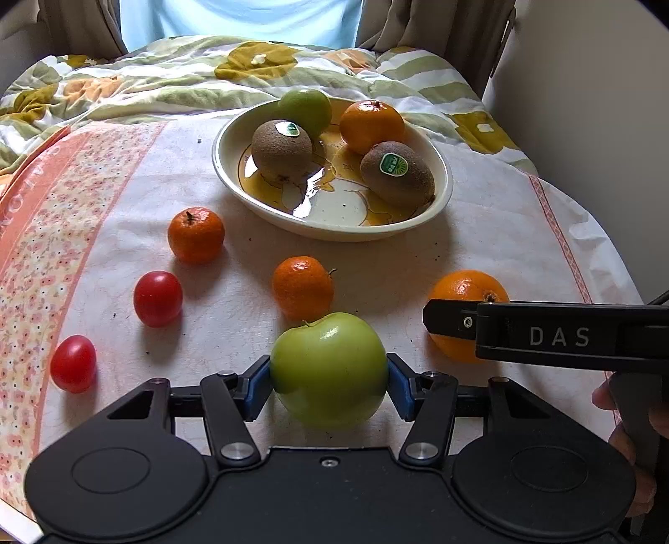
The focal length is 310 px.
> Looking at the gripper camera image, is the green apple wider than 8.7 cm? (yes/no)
no
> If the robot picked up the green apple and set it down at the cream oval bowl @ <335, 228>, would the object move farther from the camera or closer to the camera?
farther
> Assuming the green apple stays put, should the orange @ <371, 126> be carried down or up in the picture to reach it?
down
